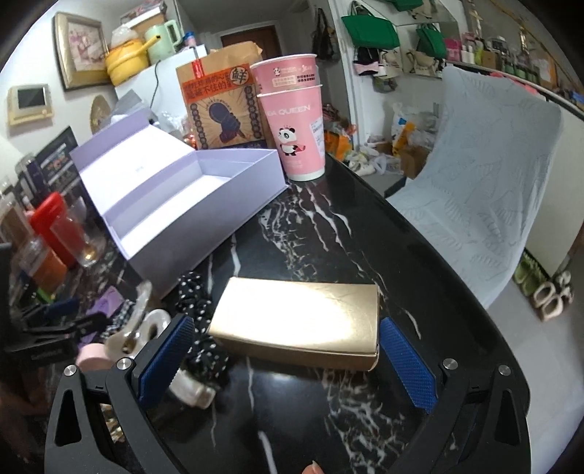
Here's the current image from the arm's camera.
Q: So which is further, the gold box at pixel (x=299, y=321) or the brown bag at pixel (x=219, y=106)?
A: brown bag
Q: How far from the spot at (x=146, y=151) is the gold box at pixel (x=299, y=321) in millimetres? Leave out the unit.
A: 458
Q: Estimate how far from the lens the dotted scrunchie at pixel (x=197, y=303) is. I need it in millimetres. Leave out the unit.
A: 161
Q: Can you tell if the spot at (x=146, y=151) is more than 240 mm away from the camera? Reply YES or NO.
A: YES.
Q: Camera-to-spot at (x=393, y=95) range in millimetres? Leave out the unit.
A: 1539
